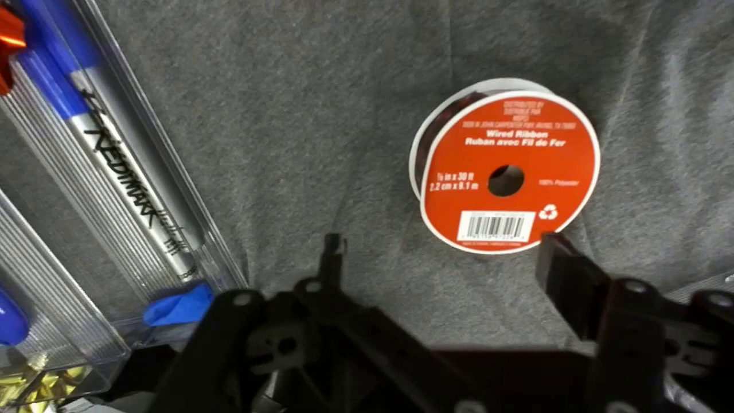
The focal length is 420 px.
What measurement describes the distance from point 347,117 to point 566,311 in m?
0.150

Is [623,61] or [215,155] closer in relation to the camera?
[623,61]

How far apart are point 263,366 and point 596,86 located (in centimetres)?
21.6

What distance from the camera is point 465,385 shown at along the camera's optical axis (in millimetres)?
75

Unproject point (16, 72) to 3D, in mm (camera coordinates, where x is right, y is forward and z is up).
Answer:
(-175, 210, 68)

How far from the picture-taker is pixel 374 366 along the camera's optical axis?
0.275ft

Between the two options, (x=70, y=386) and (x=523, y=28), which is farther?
(x=70, y=386)

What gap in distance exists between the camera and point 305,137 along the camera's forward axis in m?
0.244

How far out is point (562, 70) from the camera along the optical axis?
0.727 ft

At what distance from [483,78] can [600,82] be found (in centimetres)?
6.2

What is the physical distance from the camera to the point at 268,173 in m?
0.256

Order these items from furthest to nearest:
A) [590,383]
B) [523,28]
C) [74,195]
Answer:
[74,195] > [523,28] > [590,383]

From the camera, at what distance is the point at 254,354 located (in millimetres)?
107

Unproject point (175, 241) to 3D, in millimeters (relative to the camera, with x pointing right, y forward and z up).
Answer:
(-124, 268, -21)

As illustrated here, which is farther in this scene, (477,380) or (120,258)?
(120,258)

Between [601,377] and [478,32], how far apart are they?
182 millimetres

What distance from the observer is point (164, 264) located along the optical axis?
28.0 cm

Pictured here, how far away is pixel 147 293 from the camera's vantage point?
11.63 inches

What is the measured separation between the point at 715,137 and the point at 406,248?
187 millimetres

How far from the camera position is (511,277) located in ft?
0.946

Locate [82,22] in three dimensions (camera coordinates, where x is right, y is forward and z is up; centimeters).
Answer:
(-13.9, 20.5, 9.0)

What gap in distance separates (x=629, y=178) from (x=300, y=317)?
0.740 feet

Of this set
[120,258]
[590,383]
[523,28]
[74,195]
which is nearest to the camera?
[590,383]
